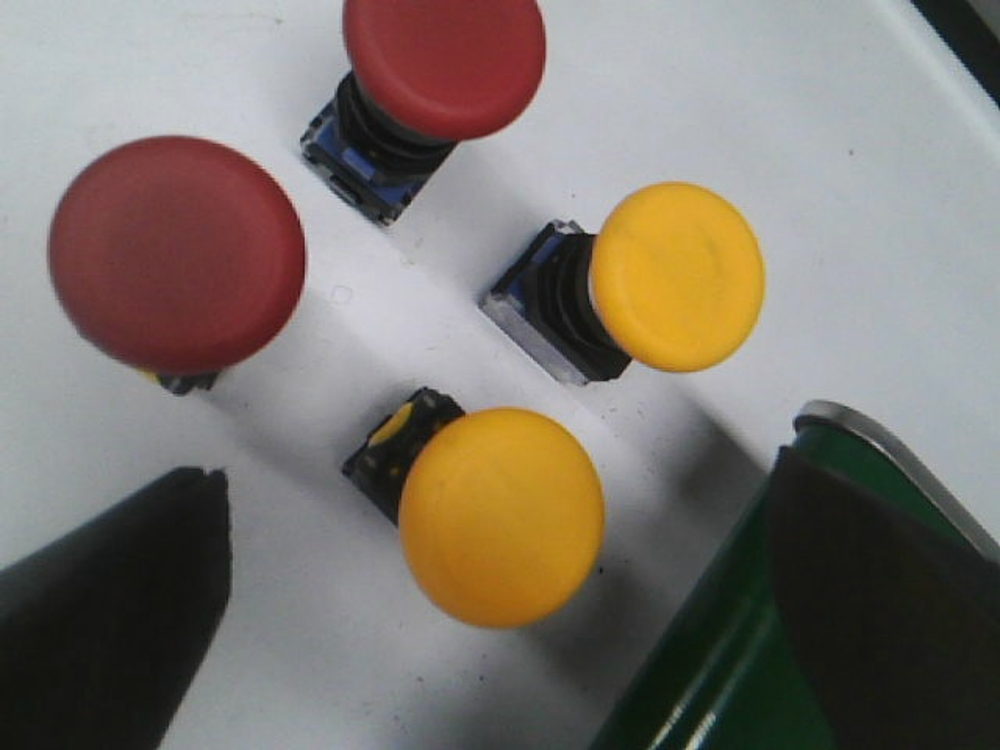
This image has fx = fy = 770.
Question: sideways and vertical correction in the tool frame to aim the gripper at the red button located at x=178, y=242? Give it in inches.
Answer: Left 2.0 inches, then up 1.7 inches

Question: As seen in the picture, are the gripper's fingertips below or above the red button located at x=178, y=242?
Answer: Below

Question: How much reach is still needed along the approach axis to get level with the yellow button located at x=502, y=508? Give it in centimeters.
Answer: 2.1 centimeters

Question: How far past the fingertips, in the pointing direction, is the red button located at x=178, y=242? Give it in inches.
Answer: 1.0 inches

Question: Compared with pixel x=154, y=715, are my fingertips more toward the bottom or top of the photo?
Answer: Top

